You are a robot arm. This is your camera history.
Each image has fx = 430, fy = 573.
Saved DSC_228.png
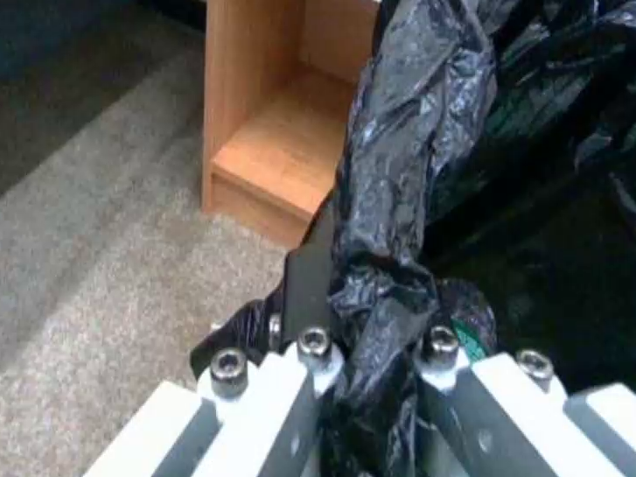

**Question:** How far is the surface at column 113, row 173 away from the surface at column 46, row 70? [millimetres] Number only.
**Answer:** 263

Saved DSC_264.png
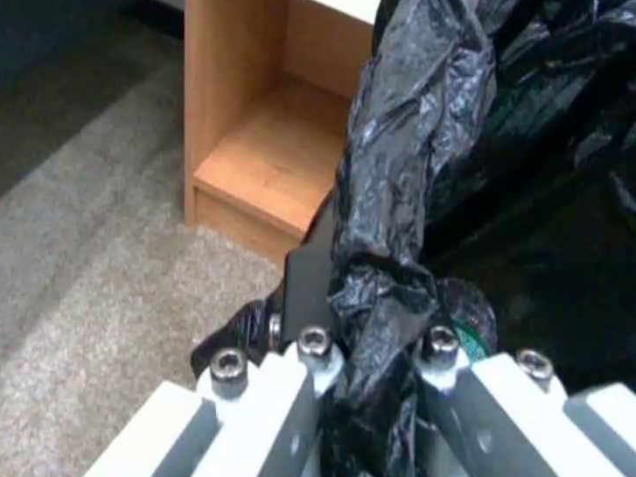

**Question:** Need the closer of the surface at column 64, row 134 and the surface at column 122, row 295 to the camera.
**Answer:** surface at column 122, row 295

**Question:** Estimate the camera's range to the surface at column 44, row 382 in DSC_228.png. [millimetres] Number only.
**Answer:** 419

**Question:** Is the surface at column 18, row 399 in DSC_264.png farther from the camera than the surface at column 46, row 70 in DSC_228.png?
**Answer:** no

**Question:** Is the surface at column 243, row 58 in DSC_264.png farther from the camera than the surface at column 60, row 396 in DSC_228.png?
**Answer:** yes

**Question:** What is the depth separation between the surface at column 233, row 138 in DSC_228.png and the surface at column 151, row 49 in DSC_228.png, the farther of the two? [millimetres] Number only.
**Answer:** 244

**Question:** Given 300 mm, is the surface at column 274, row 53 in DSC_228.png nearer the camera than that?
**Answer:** no

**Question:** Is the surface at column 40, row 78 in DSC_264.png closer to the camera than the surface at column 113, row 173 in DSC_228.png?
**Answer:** no

